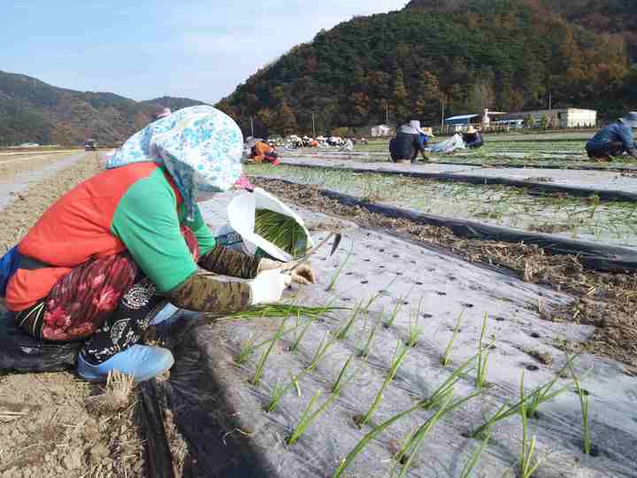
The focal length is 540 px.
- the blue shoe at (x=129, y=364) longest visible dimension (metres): 0.2
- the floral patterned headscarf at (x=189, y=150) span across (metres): 0.3
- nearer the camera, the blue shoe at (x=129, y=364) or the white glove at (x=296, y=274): blue shoe
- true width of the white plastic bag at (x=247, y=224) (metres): 0.3
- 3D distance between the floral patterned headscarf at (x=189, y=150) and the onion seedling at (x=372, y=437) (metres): 0.7
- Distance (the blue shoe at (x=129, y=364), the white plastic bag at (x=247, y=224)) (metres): 0.6
